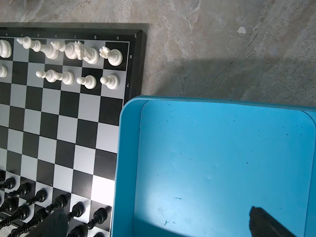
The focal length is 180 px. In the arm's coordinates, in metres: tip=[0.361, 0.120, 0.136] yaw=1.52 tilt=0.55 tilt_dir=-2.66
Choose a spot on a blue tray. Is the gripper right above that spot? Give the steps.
Blue tray: pixel (227, 150)
Where the gripper would land: (188, 159)
Offset right in the picture ≈ 0.043 m
Offset up in the picture ≈ 0.011 m
Picture right, in the arm's axes = (cos(yaw), sin(yaw)) = (cos(1.52), sin(1.52)) = (0.051, 0.999)
Picture up, in the arm's axes = (-sin(yaw), cos(yaw)) = (-0.999, 0.051)
Move = offset right × picture right + offset up × picture up = 0.043 × (0.051, 0.999) + 0.011 × (-0.999, 0.051) = (-0.009, 0.044) m
New position = tip + move = (0.361, 0.120) + (-0.009, 0.044) = (0.352, 0.164) m
Distance to move = √((-0.009)² + 0.044²) = 0.045 m
Lined up (within 0.02 m)? 0.045 ≥ 0.02, so no
